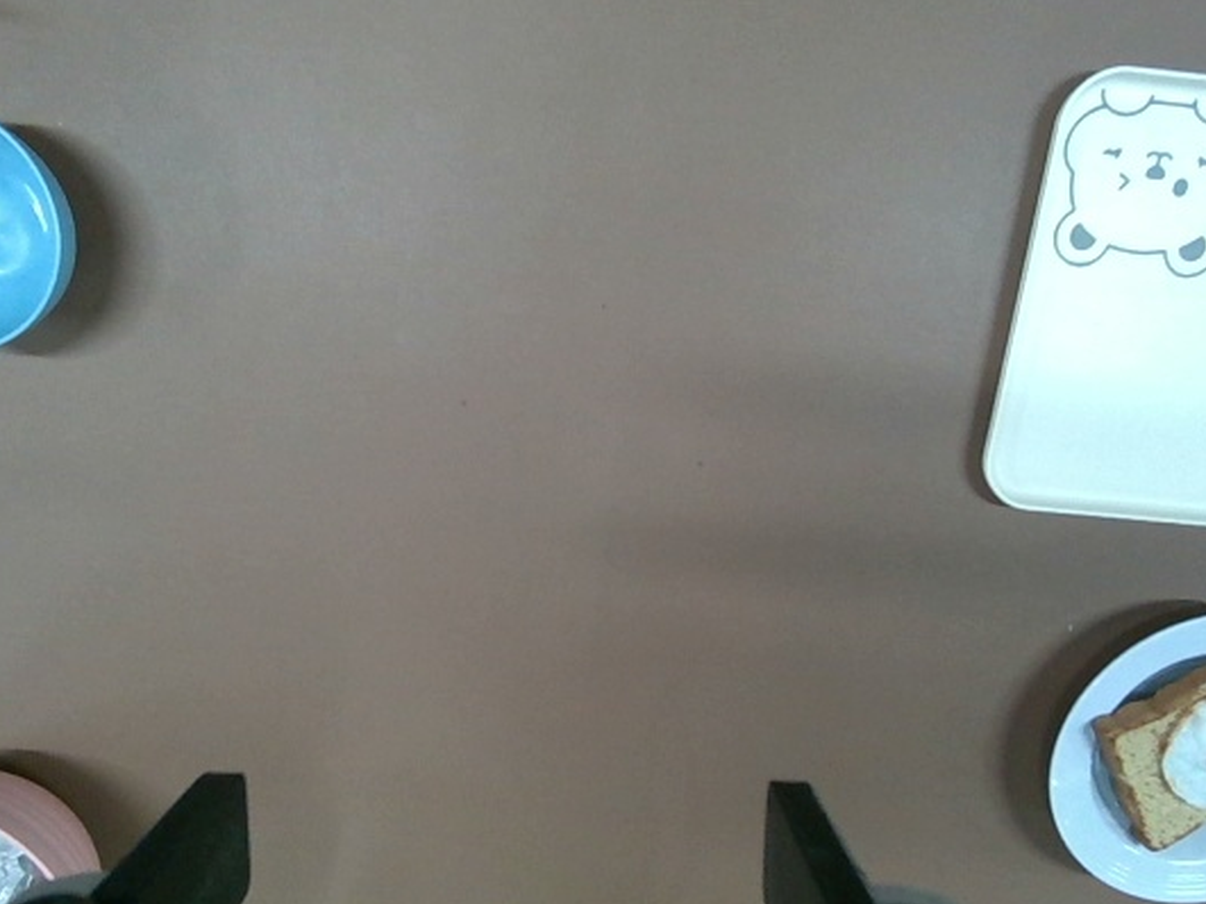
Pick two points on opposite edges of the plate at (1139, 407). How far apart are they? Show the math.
True span ≈ 27.3 cm
Edge pixels: (1131, 519), (1167, 71)
Span in the image = √((1167 − 1131)² + (519 − 71)²) = 449 px
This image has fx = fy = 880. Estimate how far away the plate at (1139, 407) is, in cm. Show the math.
Distance = focal length × true span ÷ span in the image = 880 × 27.3 ÷ 449 = 53.5 cm
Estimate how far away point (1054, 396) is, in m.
0.558
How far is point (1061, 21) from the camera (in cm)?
50.8
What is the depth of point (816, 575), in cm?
58.9
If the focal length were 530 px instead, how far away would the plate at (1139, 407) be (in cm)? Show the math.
Distance = focal length × true span ÷ span in the image = 530 × 27.3 ÷ 449 = 32.2 cm
